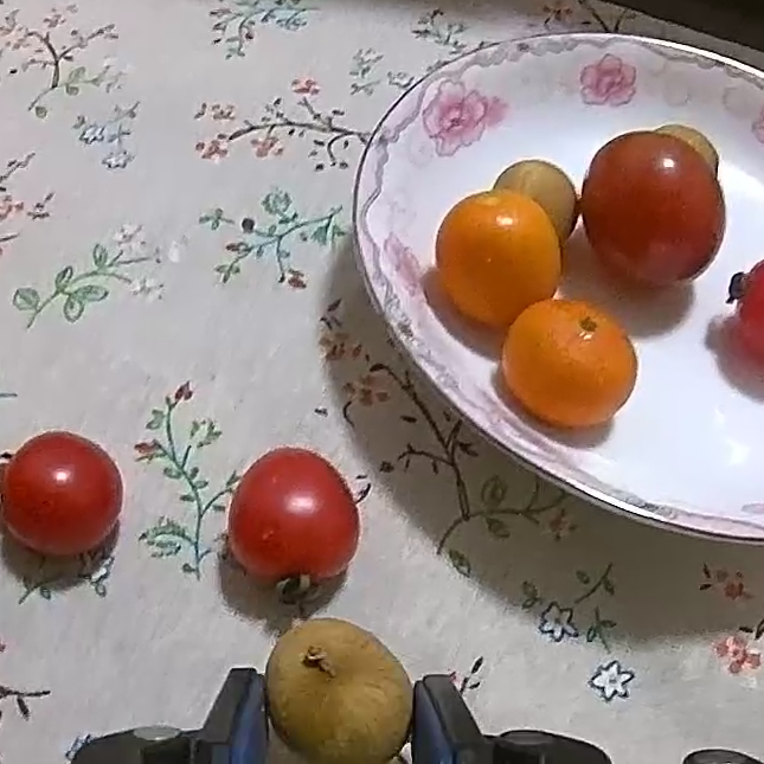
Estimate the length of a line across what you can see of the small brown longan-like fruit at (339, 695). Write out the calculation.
Physical size ≈ 2.2 cm
Edges: (296, 754), (380, 642)
Size in pixels = √((380 − 296)² + (754 − 642)²) = 140 px
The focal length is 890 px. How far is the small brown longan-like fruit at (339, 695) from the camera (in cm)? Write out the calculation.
Distance from the camera = focal length × physical size / size in pixels = 890 × 2.2 / 140 = 14.0 cm
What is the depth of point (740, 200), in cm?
24.8
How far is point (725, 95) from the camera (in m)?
0.25
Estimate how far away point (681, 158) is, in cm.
20.5
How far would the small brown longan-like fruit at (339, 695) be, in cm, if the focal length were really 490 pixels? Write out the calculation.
Distance from the camera = focal length × physical size / size in pixels = 490 × 2.2 / 140 = 7.7 cm
